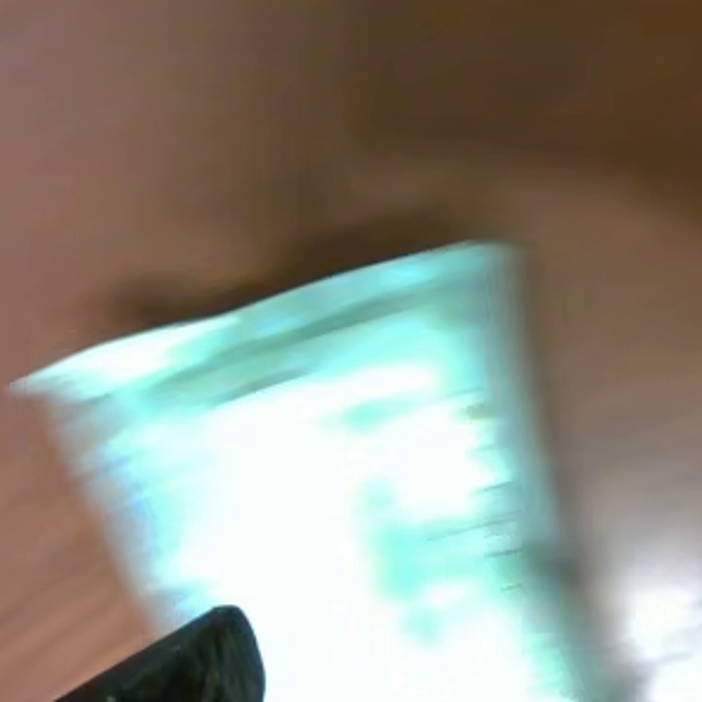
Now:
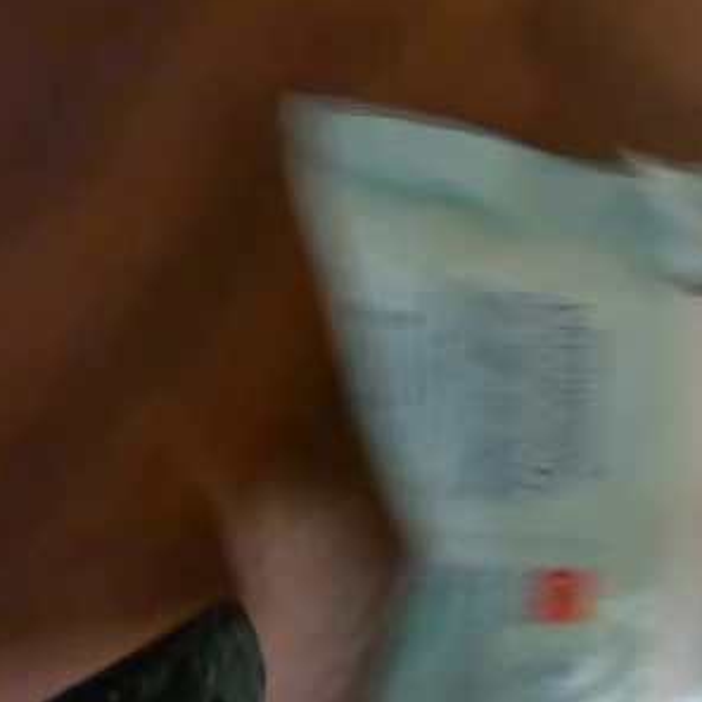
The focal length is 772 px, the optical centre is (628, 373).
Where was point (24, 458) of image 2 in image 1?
out of view
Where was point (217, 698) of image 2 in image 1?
on the gripper
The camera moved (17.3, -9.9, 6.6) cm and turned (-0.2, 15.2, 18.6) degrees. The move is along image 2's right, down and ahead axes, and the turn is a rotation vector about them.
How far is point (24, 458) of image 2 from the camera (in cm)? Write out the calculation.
Same point in image 1: out of view, so can't triangulate
Estimated depth ≈ 9.7 cm
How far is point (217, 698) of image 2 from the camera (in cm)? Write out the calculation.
Same point in image 1: it moves with the camera, so can't triangulate
Estimated depth ≈ 8.4 cm
